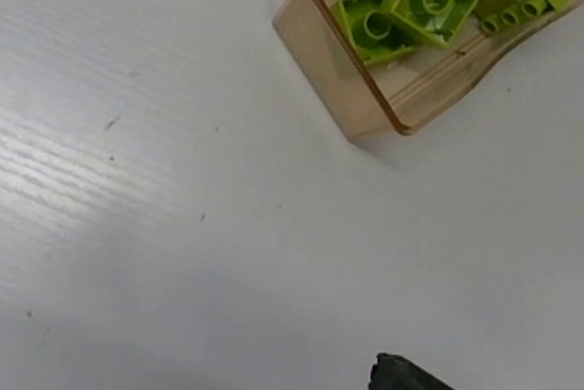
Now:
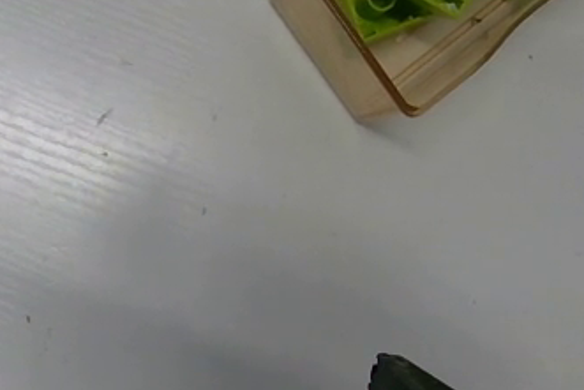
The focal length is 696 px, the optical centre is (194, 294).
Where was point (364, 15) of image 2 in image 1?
[360, 41]
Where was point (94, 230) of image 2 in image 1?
[97, 230]
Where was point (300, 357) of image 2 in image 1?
[288, 361]
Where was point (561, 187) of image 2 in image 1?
[534, 211]
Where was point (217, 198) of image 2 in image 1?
[216, 206]
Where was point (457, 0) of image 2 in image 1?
[446, 33]
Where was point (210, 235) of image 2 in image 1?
[208, 241]
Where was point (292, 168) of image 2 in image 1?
[287, 181]
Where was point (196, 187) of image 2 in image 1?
[196, 195]
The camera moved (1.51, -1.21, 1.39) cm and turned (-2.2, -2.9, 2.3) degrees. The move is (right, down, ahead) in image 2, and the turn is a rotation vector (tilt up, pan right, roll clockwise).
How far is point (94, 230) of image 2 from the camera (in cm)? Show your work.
In image 1: (97, 230)
Lens distortion: small
With the camera's turn undone = (97, 230) rotated by (2.2, 2.9, -2.3) degrees = (129, 207)
Disparity in x = 129 - 94 = 35 px
Pixels from centre = 129 - 194 = -65 px
Depth = (focal length * move right - pixels from centre * move ahead) / disparity = (696 * 1.51 - (-65) * 1.39) / 35 = (1050.96 - (-90.35)) / 35 = 1141.31 / 35 = 32.6 cm
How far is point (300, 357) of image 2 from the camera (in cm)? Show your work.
In image 1: (288, 361)
Lens distortion: small
With the camera's turn undone = (288, 361) rotated by (2.2, 2.9, -2.3) degrees = (326, 330)
Disparity in y = 330 - 357 = -27 px
Pixels from centre = 330 - 294 = 36 px
Depth = (focal length * move down - pixels from centre * move ahead) / disparity = (696 * (-1.21) - 36 * 1.39) / (-27) = (-842.16 - 50.04) / (-27) = -892.2 / (-27) = 33.0 cm
